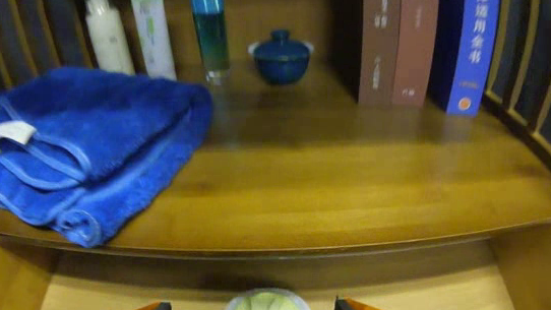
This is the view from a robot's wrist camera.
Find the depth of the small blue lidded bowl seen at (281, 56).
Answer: 33.6 centimetres.
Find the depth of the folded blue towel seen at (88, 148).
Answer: 18.6 centimetres.
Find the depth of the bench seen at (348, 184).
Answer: 23.2 centimetres.
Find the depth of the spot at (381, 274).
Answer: 28.6 centimetres.
